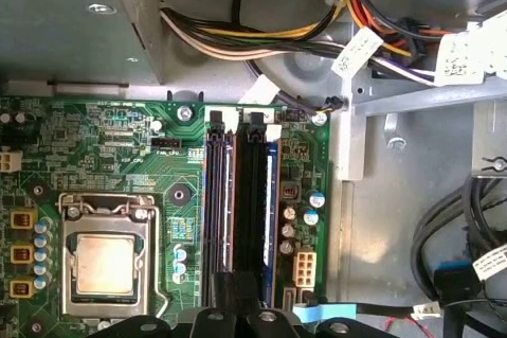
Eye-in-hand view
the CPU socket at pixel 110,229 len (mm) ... 66
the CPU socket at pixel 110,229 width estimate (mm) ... 47
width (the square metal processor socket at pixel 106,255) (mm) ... 30
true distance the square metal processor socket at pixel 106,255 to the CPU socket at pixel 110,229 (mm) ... 14
